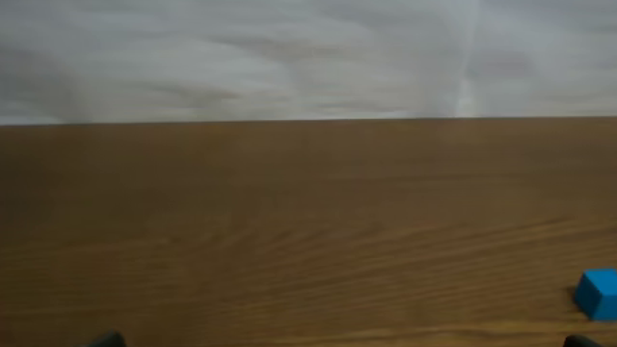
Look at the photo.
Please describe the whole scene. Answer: A brown wooden surface with visible grain fills most of the view, with a pale, wrinkled backdrop behind it. A blue block sits at the right edge, partly cut off by the frame. Dark tips, probably the gripper's, show along the bottom edge.
how about the blue cube near (605, 292), is it farther than 100 mm from the camera
(Y/N) Answer: Y
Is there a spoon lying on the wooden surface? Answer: No, there is no spoon in view.
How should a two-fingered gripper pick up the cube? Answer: Pinch it gently by two opposite sides.
